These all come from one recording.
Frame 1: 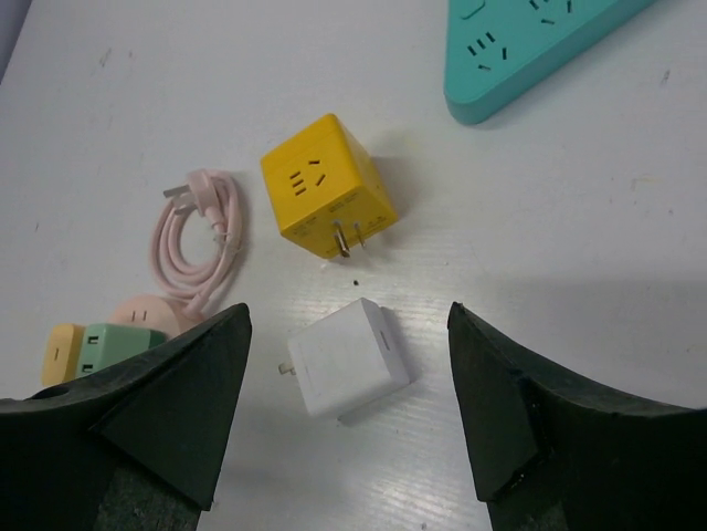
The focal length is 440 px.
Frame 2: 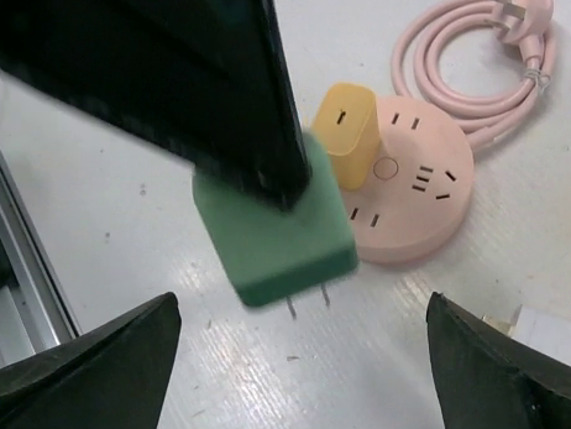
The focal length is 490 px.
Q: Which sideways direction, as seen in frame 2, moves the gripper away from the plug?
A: Left.
